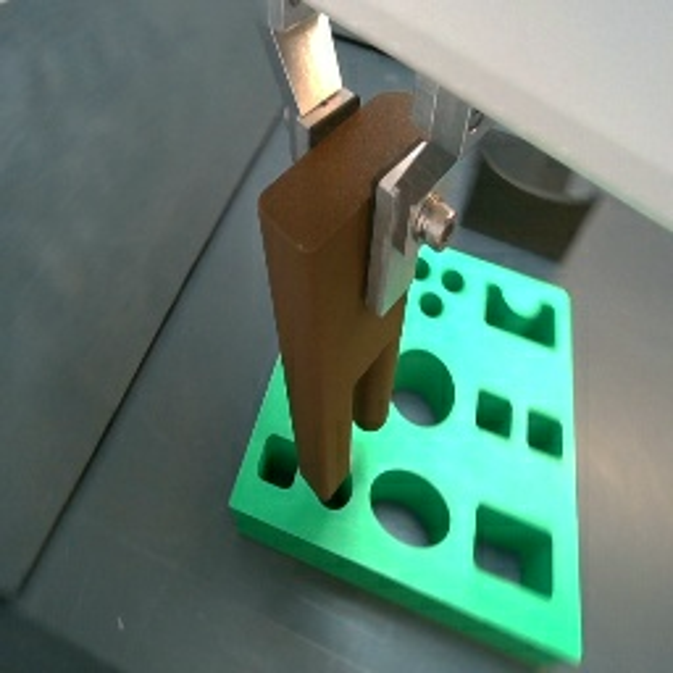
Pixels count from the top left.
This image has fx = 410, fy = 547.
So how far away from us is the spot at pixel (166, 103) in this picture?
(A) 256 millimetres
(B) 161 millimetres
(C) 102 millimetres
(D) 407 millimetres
(D) 407 millimetres
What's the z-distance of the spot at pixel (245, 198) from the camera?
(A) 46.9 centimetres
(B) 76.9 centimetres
(A) 46.9 centimetres
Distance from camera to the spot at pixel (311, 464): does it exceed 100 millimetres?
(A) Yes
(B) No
(A) Yes
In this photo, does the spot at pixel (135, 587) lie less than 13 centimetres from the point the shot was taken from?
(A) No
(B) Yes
(A) No
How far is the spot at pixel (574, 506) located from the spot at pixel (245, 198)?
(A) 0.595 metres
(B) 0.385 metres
(B) 0.385 metres
